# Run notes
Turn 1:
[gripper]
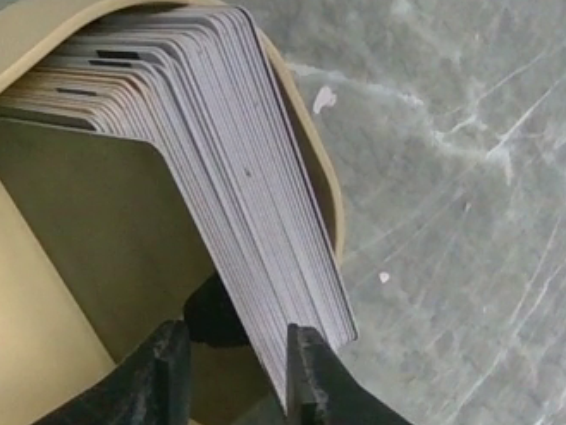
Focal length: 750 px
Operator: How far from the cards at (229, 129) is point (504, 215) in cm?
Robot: Approx. 21.3 centimeters.
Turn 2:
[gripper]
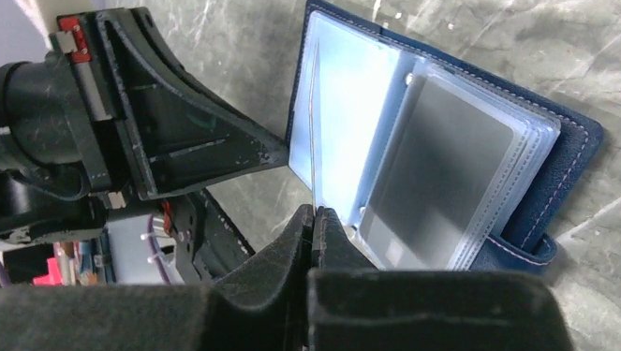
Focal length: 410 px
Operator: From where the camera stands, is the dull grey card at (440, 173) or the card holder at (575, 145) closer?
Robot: The card holder.
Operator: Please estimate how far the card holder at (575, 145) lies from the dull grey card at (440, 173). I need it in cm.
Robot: Approx. 4.8 centimeters.
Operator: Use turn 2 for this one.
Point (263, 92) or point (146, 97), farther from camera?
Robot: Point (263, 92).
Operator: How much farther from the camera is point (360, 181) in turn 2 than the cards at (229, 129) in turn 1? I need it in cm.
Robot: 6.6 centimeters.
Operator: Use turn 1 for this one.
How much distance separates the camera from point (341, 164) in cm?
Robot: Approx. 24.5 centimeters.
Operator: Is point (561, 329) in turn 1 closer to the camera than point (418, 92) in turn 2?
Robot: No.
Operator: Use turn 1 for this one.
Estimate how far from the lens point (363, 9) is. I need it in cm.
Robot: Approx. 23.5 centimeters.
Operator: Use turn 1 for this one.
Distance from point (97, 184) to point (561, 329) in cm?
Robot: Approx. 30.5 centimeters.
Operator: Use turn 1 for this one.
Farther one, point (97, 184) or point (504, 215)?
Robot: Point (504, 215).
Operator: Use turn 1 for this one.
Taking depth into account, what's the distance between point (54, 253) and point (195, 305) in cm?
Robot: Approx. 4.4 centimeters.
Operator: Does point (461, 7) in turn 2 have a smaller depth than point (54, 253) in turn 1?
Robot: Yes.
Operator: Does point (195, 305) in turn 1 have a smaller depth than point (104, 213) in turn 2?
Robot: Yes.
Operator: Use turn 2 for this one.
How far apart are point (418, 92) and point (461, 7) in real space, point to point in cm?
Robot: Approx. 3.7 centimeters.
